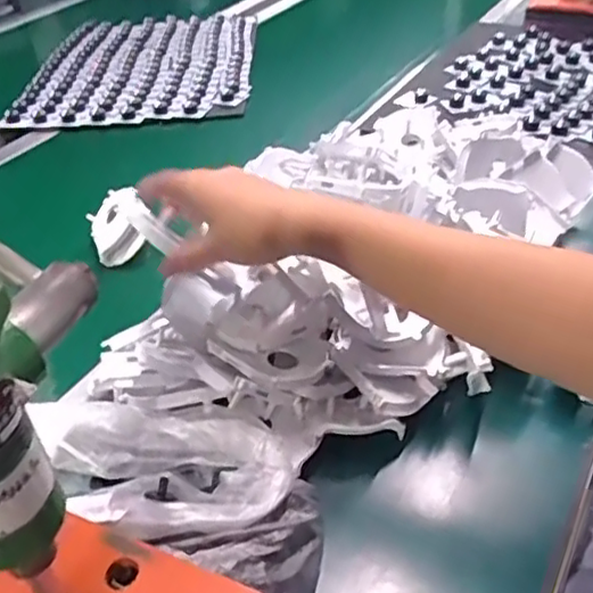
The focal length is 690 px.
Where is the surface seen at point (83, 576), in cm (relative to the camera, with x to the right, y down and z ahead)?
(-11.2, 14.7, 36.2)

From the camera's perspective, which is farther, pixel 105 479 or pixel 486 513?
pixel 486 513

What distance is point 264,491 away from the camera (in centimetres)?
43.0

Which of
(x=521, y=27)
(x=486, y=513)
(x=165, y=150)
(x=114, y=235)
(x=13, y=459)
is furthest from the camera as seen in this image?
(x=521, y=27)

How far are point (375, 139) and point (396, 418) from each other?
397mm

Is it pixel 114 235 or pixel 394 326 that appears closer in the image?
pixel 394 326

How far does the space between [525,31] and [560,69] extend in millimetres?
146

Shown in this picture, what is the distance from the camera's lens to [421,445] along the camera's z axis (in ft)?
1.735

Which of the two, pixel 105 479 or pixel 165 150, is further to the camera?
pixel 165 150

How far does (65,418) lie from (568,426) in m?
0.371

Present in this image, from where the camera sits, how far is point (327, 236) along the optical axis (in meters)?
0.411

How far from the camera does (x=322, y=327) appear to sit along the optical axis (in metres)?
0.516

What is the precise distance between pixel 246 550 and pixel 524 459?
0.242 meters

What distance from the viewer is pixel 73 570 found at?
36.6cm

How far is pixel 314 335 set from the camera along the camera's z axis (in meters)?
0.522

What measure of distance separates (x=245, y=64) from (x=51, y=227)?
0.384 m

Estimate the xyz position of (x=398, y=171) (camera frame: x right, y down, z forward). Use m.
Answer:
(0.107, -0.130, 0.718)

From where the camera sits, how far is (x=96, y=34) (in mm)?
1193

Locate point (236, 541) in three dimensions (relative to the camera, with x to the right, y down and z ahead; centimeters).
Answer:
(-3.6, 14.6, 41.3)

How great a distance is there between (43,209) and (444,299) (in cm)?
75.8

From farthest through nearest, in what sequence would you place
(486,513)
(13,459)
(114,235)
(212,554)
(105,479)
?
1. (114,235)
2. (486,513)
3. (105,479)
4. (212,554)
5. (13,459)

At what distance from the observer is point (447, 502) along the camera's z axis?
56.7 cm

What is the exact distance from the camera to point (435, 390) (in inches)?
20.36
